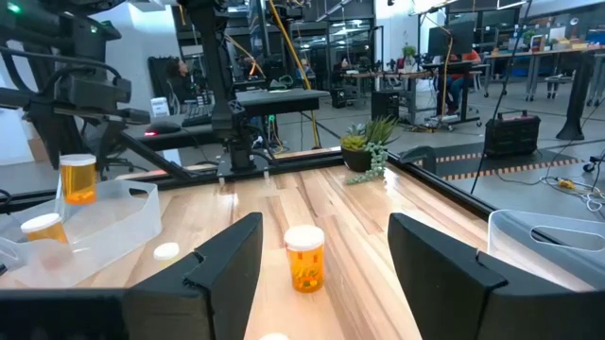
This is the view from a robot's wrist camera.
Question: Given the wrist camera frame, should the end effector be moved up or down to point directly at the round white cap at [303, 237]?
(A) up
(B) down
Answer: B

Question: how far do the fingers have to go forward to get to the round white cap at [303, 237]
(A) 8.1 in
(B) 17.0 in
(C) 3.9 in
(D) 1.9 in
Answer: A

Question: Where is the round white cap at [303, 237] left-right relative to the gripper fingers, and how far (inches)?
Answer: Left by 0.3 in

